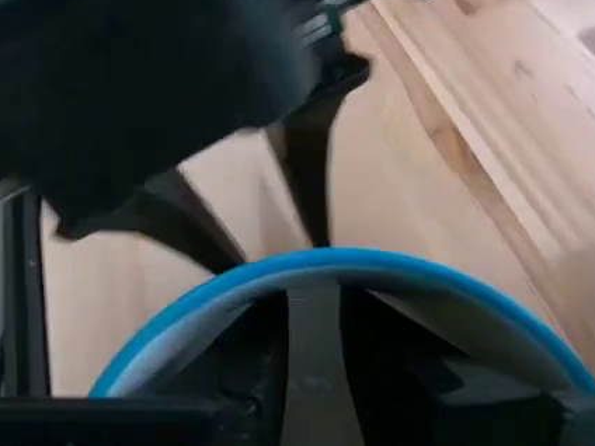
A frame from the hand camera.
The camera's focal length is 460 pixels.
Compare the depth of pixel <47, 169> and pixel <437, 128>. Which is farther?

pixel <437, 128>

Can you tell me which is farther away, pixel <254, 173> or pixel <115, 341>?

pixel <254, 173>

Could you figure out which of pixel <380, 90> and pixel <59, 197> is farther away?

pixel <380, 90>

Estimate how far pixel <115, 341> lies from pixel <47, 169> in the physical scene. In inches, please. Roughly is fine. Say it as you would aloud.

seven inches

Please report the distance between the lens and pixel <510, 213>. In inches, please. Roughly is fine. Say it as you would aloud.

nine inches

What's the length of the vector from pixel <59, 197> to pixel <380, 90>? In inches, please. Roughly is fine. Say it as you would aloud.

nine inches

